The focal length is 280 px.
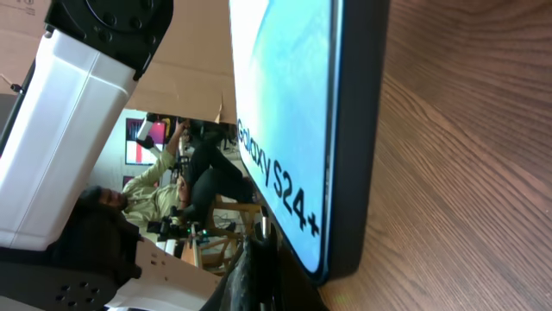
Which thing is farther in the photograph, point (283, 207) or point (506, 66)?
point (506, 66)

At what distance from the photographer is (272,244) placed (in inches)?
3.49

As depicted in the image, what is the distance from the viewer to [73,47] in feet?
0.576

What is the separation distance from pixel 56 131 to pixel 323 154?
8.72 inches

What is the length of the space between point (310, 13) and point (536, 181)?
28.9cm

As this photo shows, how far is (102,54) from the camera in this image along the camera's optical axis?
0.595 feet

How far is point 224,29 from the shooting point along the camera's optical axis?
73.0 cm

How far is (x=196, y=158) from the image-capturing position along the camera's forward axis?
2.261 m

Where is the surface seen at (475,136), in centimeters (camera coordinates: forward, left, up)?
(27.9, -20.3, 1.7)

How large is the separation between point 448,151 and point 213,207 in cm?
195.2

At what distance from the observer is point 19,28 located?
0.587 meters

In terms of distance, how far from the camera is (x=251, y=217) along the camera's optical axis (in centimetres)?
283.9

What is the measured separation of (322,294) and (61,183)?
438 millimetres

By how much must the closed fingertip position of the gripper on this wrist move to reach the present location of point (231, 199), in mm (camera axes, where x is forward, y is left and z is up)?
(2219, 349, -334)

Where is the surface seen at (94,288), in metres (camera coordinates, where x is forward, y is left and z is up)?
(0.264, 0.171, -0.128)

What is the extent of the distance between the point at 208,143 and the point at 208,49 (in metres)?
1.749

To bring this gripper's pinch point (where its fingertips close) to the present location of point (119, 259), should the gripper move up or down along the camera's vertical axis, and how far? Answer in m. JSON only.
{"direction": "down", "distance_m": 0.074}

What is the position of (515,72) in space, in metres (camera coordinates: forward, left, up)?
(0.252, -0.219, 0.075)

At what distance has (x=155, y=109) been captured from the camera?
798 millimetres

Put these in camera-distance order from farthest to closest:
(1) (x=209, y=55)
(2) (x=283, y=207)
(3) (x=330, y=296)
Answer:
(1) (x=209, y=55) → (3) (x=330, y=296) → (2) (x=283, y=207)

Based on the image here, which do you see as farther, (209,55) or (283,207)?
(209,55)

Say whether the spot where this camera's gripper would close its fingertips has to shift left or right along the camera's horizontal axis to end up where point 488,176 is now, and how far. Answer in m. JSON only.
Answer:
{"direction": "right", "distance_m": 0.205}

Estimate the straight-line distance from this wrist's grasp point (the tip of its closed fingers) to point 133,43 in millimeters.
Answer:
168

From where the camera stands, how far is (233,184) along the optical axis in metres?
2.265

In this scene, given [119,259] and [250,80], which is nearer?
[250,80]

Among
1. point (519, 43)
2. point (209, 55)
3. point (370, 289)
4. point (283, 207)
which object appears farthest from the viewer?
point (209, 55)

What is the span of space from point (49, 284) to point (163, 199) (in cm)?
201.0
